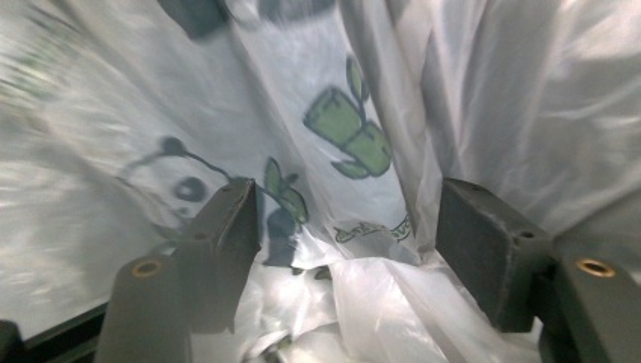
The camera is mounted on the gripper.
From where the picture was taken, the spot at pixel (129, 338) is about 1.9 inches away.
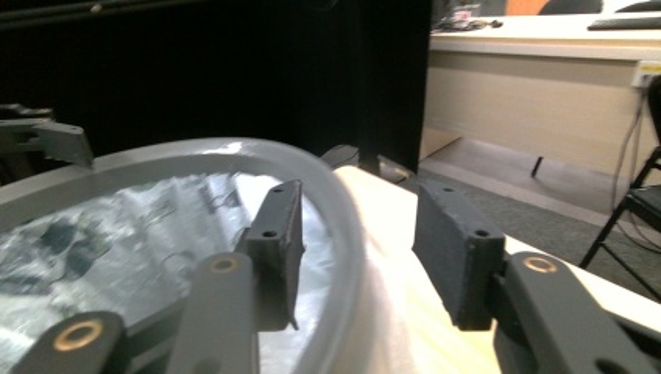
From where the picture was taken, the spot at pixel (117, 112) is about 47.2 inches away.
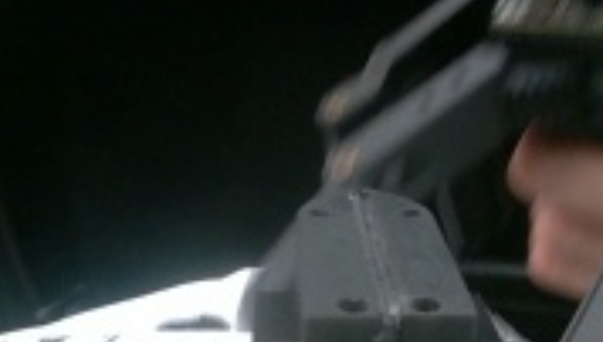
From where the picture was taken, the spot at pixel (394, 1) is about 47.1 inches away.
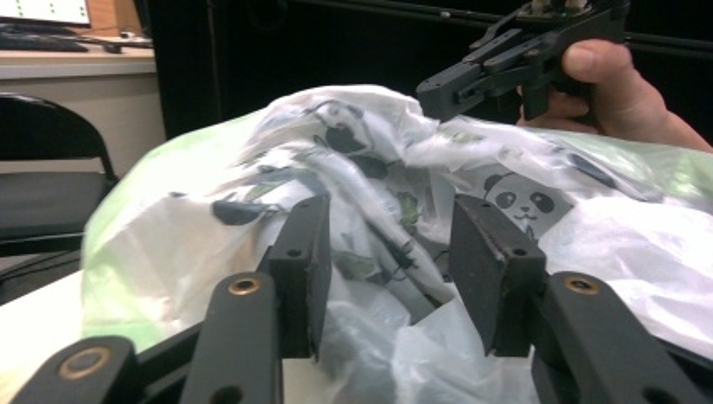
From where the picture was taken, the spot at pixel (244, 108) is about 62.5 inches away.
